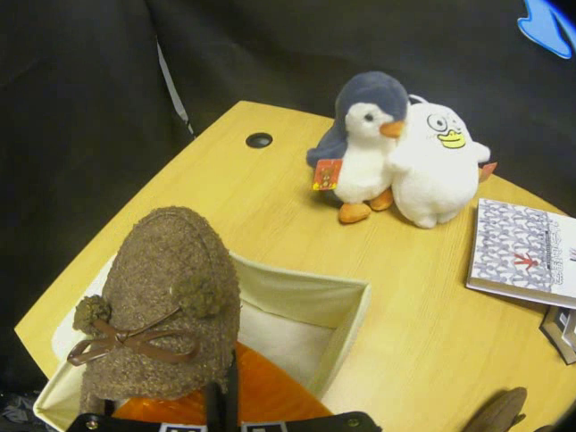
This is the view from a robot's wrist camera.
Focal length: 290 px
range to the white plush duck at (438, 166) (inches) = 13.8
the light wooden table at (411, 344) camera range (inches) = 12.5
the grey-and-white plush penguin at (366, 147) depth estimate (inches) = 14.6
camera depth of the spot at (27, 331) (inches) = 12.7
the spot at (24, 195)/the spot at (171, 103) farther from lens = spot at (171, 103)
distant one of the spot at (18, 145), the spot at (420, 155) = spot at (18, 145)
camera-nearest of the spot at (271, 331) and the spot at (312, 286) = spot at (312, 286)
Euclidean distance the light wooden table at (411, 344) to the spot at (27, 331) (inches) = 24.2
